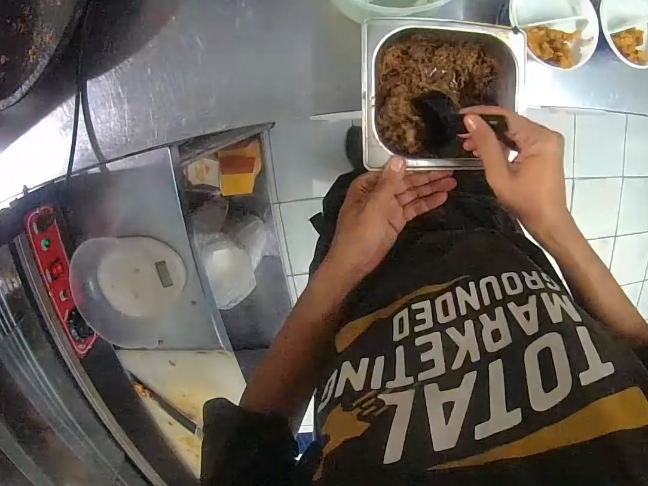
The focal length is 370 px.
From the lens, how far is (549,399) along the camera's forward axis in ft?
0.626

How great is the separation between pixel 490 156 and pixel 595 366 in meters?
0.195

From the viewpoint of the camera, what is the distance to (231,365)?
602mm

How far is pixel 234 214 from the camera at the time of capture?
1145 mm

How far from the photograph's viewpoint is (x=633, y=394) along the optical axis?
163 millimetres

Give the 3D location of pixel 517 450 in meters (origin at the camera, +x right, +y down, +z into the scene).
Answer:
(0.109, 0.125, 0.171)

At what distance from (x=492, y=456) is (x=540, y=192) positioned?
0.214 metres

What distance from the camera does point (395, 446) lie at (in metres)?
0.204

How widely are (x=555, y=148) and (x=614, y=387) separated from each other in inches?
7.96

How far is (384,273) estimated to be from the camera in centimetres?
37.4

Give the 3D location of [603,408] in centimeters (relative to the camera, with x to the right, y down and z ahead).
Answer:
(17.0, 10.7, 16.5)

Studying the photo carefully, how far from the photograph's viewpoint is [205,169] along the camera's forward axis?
1036 millimetres

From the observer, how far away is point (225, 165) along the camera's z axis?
973 millimetres

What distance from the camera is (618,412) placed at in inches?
6.24

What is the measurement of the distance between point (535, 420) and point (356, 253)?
0.227m

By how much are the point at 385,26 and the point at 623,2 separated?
34.6cm

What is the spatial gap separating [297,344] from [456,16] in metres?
0.431

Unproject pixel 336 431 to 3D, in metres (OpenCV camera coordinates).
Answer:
(0.003, 0.126, 0.226)
